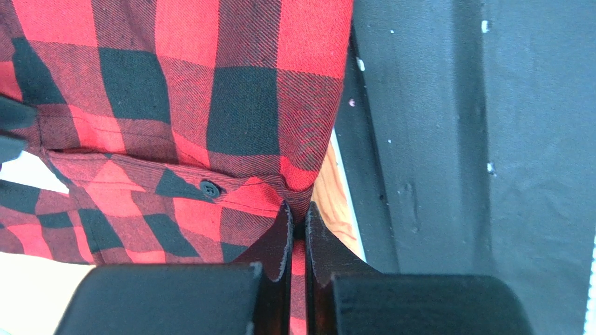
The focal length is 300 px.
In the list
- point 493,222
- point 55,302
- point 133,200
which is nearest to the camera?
point 493,222

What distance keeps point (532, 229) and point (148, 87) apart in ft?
0.79

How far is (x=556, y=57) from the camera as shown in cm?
14.5

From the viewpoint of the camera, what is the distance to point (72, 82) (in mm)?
177

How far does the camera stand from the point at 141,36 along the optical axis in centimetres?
15.2

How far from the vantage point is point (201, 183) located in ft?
0.55

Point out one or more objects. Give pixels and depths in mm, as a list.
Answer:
- shirt (175,83): 153 mm
- black base rail (455,139): 173 mm

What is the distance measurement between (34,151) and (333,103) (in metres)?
0.22

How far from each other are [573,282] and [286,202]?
20.2cm

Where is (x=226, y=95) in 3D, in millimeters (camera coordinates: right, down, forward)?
(-35, -35, 139)

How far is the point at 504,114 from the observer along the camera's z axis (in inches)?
6.33

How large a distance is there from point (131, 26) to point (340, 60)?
0.11 m

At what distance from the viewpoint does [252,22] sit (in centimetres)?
12.0

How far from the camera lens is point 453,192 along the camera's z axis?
18.8 cm

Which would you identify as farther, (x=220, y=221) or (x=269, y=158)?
(x=220, y=221)

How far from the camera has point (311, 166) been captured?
0.13 metres

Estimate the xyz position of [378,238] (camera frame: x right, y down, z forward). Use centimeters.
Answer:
(5.5, 5.0, 22.0)

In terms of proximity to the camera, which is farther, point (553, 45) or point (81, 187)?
point (81, 187)
